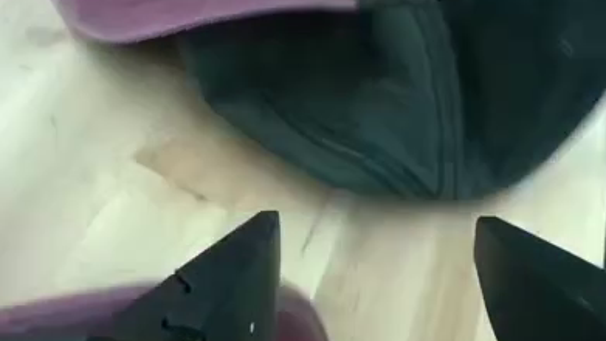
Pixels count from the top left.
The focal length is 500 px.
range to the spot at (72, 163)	8.9 in
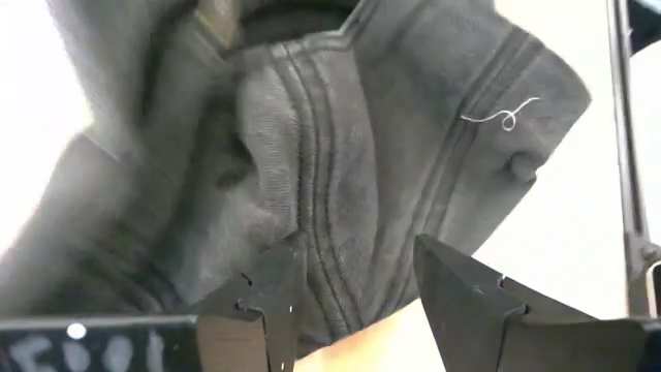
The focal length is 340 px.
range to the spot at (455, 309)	3.1 in
